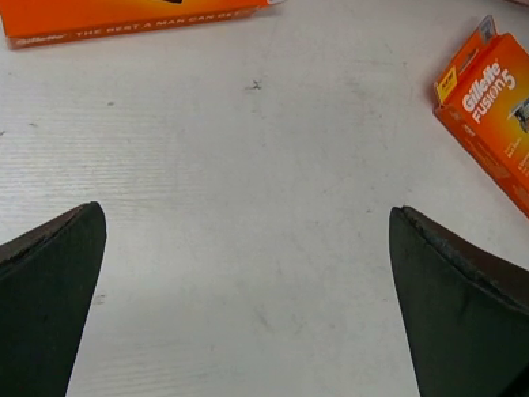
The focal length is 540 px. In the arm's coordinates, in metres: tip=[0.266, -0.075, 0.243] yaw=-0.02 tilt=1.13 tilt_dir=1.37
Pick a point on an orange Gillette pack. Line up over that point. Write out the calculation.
Orange Gillette pack: at (503, 109)
Where the gripper would land: (145, 242)
Error right in the picture ≈ 0.289 m
Error up in the picture ≈ 0.117 m
Picture right, in the arm's axes = (cos(yaw), sin(yaw)) = (cos(-0.02), sin(-0.02)) = (1.000, -0.020)
Picture up, in the arm's axes = (-sin(yaw), cos(yaw)) = (0.020, 1.000)
Move = error right * picture right + error up * picture up = 0.289 * (1.000, -0.020) + 0.117 * (0.020, 1.000) = (0.291, 0.111) m
Target = tip + move = (0.266, -0.075) + (0.291, 0.111) = (0.557, 0.036) m
Length of the move = sqrt(0.291^2 + 0.111^2) = 0.311 m
Already lined up (within 0.02 m)? 0.311 >= 0.02, so no
